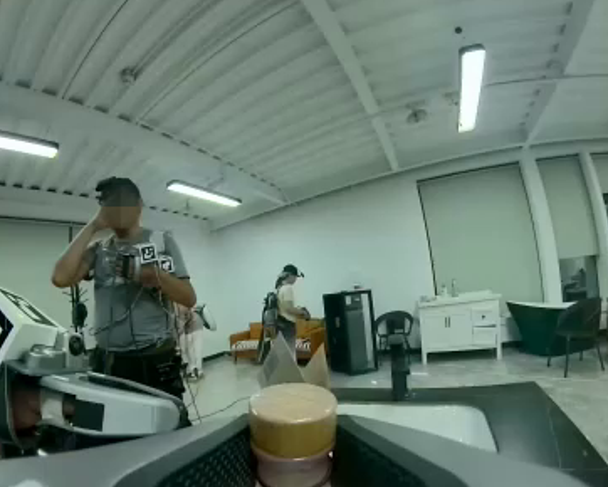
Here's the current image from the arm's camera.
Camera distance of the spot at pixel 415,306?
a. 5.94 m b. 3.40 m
b. 3.40 m
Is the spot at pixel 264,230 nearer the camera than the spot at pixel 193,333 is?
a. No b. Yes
a. No
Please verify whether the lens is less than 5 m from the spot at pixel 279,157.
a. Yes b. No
a. Yes
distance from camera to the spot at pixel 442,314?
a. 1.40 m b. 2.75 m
b. 2.75 m
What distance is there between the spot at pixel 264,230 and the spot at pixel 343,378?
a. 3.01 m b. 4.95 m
a. 3.01 m
